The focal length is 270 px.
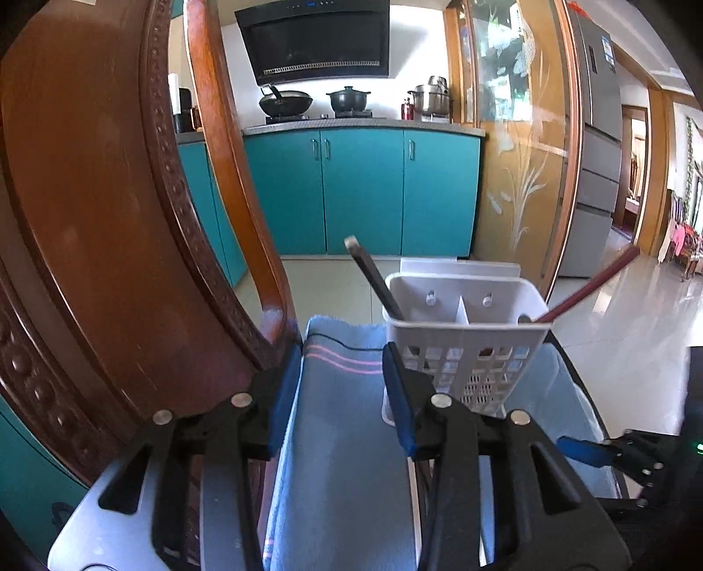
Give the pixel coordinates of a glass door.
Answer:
[523,167]

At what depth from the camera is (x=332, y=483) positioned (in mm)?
201

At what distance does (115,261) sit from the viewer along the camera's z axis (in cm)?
9.1

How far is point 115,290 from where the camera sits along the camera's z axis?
89mm

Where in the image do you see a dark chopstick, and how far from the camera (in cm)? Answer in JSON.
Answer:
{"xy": [374, 277], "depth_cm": 16.7}

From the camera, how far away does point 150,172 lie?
0.389 feet

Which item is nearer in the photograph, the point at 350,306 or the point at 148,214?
the point at 148,214

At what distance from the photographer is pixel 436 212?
4.439 feet

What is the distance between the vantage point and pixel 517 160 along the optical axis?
2.809 ft

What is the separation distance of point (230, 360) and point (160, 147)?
6.07 inches

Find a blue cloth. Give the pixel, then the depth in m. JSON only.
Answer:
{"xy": [343, 439], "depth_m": 0.243}

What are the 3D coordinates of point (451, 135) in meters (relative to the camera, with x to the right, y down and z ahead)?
(0.556, -0.746, 1.128)

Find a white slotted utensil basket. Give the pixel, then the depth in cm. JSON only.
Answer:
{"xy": [466, 334], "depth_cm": 18.1}

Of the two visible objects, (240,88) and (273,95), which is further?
(240,88)

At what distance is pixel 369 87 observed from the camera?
1.42 metres

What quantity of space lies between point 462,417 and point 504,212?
4.120ft

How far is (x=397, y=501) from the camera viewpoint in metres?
0.18

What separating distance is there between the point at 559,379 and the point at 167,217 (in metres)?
0.45

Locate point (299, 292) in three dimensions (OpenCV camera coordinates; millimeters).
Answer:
(-193, 45, 1261)

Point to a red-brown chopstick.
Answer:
(589,286)

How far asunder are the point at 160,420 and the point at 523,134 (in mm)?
1233
